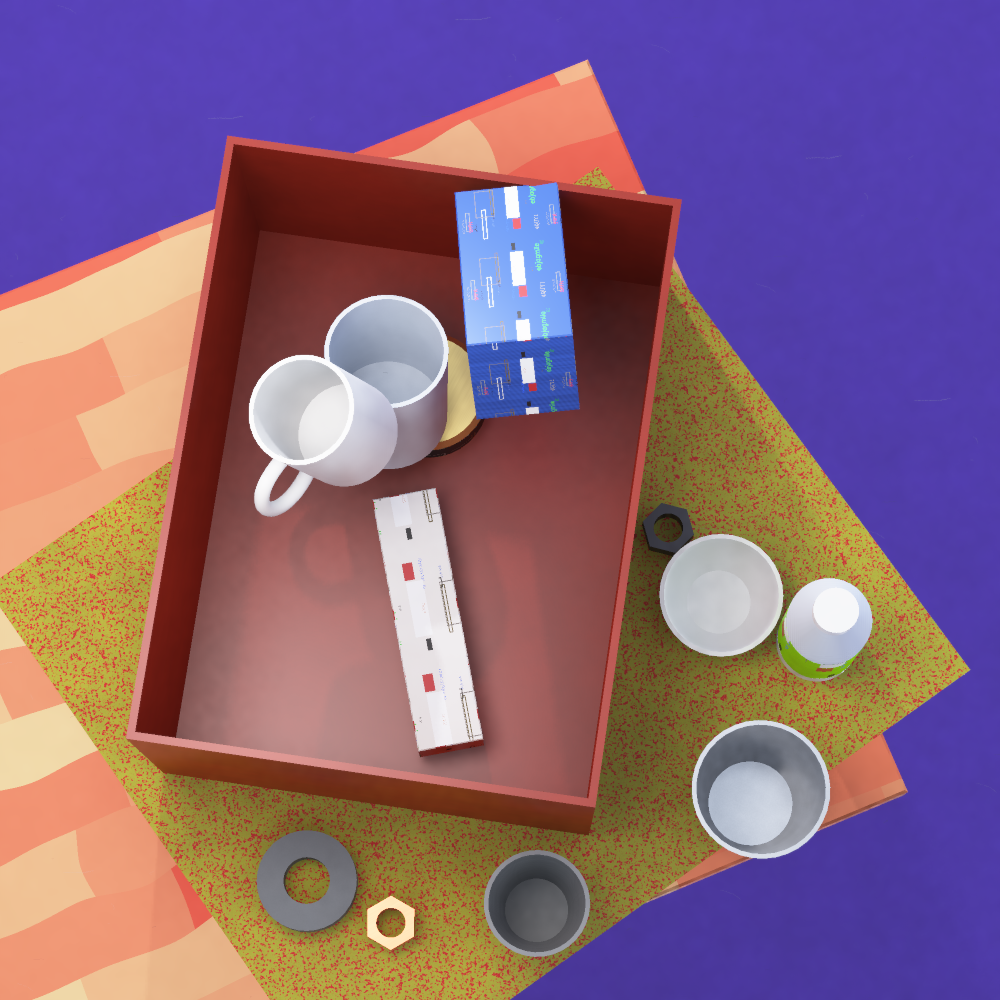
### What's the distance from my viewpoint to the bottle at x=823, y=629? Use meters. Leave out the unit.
2.18

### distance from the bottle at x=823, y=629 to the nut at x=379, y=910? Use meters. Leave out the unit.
0.37

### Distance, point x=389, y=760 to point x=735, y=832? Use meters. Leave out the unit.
0.25

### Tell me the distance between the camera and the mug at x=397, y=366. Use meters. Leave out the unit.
2.32

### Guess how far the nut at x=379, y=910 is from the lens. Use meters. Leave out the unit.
2.27

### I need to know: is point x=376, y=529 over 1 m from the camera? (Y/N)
Y

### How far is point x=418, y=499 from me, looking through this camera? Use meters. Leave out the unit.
2.30

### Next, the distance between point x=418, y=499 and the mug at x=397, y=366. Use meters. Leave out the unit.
0.10

